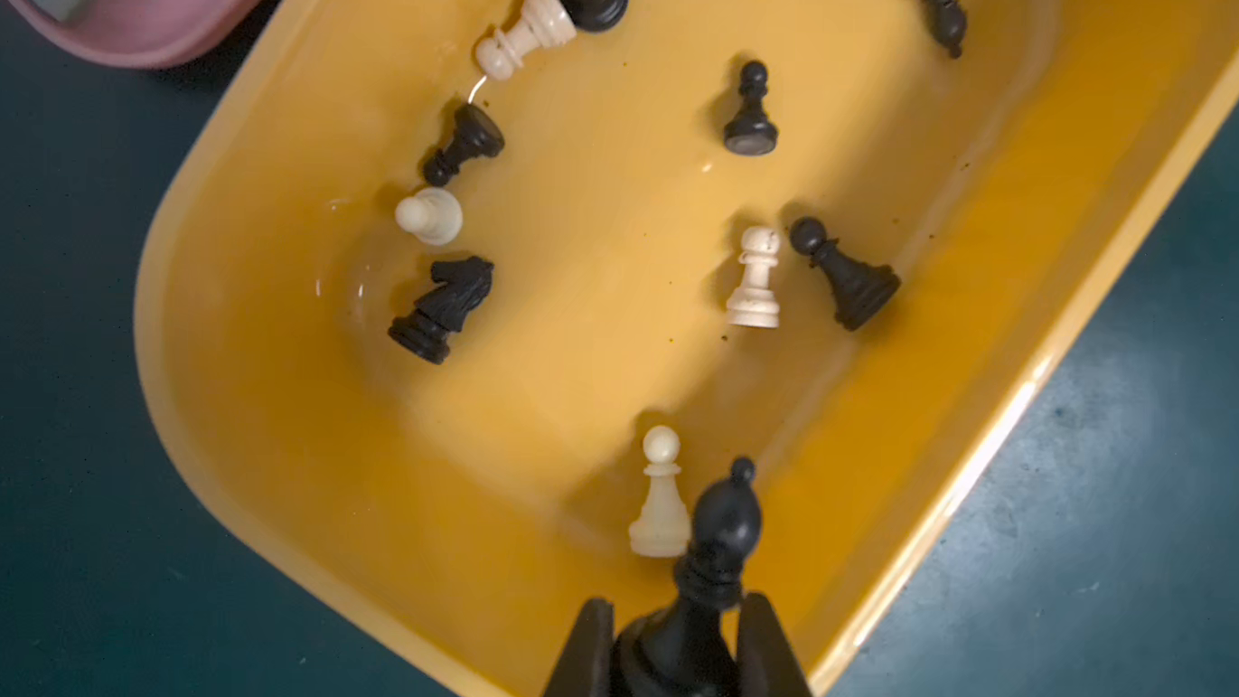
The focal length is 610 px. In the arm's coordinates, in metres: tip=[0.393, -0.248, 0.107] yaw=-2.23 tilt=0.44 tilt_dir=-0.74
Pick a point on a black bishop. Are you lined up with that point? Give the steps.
Black bishop: at (714, 532)
Going straight down, the gripper lands at: (672, 643)
Error right in the image ≈ 0.005 m
Error up in the image ≈ 0.021 m
Image right, in the arm's axes = (cos(yaw), sin(yaw)) = (cos(-2.23), sin(-2.23)) = (-0.612, -0.790)
Image up, in the arm's axes = (-sin(yaw), cos(yaw)) = (0.790, -0.612)
Move = error right × image right + error up × image up = 0.005 × (-0.612, -0.790) + 0.021 × (0.790, -0.612) = (0.014, -0.017) m
Goal = tip + move = (0.393, -0.248) + (0.014, -0.017) = (0.407, -0.265) m
Distance to move = √(0.014² + (-0.017)²) = 0.022 m
Lined up (within 0.02 m)? 0.022 ≥ 0.02, so no
